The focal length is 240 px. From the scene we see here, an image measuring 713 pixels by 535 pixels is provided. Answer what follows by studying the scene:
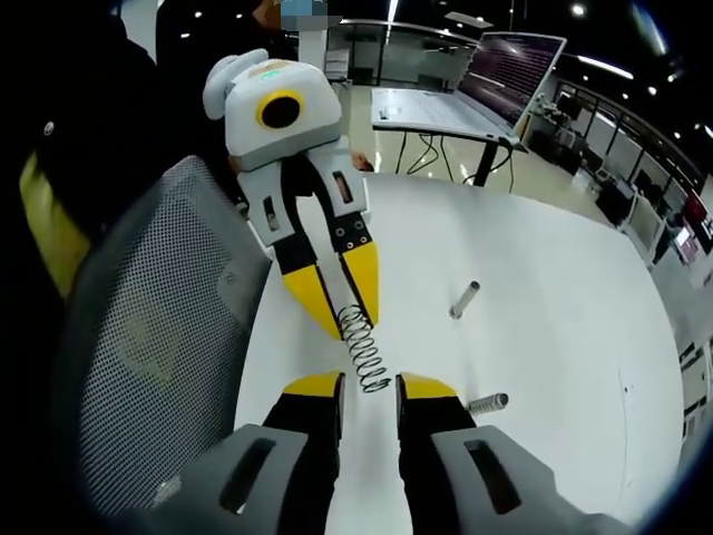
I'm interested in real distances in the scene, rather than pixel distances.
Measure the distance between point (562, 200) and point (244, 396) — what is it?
361.3 cm

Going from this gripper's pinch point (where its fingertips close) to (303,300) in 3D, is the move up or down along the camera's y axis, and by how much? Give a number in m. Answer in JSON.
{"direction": "up", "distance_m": 0.046}

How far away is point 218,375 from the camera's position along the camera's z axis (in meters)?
0.205

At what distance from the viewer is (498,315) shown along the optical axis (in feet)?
0.876

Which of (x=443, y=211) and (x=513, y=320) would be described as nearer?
(x=513, y=320)

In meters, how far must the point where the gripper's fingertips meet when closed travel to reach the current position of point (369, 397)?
0.099

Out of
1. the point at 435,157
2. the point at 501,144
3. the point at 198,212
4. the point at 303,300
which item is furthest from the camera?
the point at 435,157

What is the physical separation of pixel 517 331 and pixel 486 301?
60 mm

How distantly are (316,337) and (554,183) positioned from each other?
400.3cm

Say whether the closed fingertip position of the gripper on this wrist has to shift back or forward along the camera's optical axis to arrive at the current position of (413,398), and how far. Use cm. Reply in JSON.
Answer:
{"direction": "back", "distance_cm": 4.4}

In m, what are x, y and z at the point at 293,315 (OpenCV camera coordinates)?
(-0.081, 0.049, 0.255)

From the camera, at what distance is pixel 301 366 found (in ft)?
0.723

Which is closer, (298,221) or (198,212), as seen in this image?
(298,221)

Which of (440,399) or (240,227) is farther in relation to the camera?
(240,227)

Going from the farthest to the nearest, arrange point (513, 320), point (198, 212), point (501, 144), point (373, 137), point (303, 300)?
point (373, 137) > point (501, 144) > point (513, 320) > point (198, 212) > point (303, 300)

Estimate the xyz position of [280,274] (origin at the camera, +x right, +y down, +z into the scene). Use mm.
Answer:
(-109, 3, 290)

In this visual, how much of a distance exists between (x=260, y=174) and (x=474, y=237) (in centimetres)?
32.9

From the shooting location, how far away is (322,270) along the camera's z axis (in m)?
0.298

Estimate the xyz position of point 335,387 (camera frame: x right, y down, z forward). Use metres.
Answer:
(-0.013, 0.050, 0.094)

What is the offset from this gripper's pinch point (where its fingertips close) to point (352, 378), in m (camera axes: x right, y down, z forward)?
(-0.017, 0.043, 0.091)

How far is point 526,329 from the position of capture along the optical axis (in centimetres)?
25.5

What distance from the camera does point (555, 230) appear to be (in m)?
0.405

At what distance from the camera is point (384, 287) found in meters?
0.287

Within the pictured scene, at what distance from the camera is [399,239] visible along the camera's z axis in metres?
0.340

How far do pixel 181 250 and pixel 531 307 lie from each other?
44.0cm

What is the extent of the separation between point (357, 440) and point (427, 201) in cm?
38.7

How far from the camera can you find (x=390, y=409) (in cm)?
19.8
